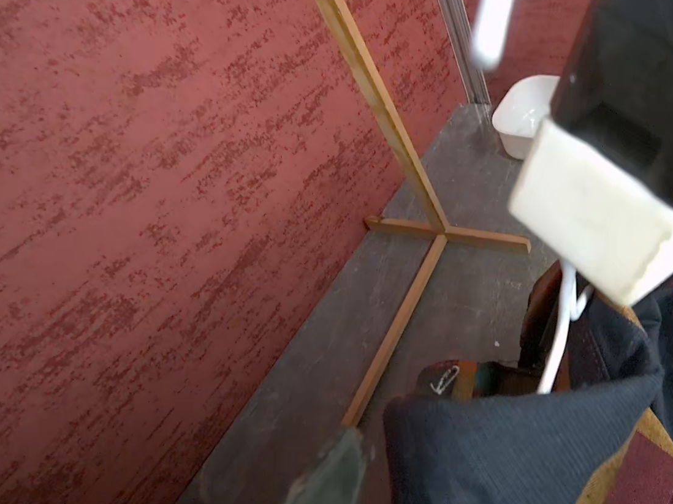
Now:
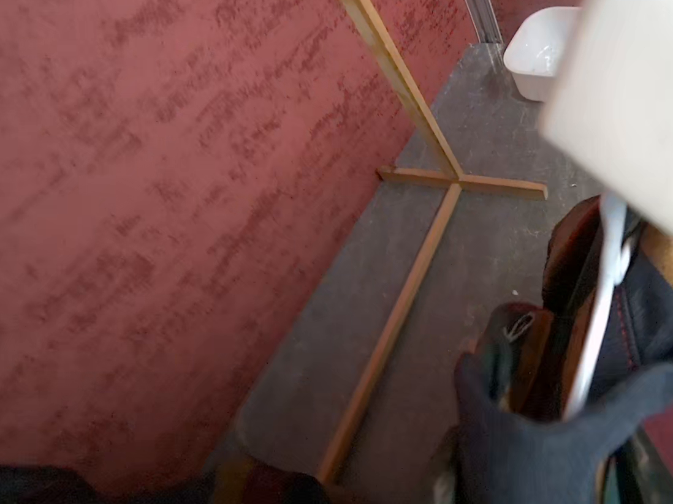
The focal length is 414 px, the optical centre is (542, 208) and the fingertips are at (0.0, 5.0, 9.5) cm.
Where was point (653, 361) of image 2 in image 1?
[614, 379]
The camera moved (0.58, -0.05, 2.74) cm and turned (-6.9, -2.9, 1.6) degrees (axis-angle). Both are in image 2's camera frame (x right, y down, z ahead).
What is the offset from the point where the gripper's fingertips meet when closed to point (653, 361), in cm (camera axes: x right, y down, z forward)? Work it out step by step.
In image 1: (614, 379)
Lens distortion: small, but non-square pixels can throw off triangulation
Estimated depth ≈ 9.8 cm
Right of the camera ≈ 2.6 cm
Down from the camera ≈ 3.4 cm
Offset = (right, down, depth) − fingertips = (2.6, 3.4, 9.8) − (0.0, 5.0, 9.5) = (2.6, -1.6, 0.3) cm
Is that point where the fingertips would close? maybe
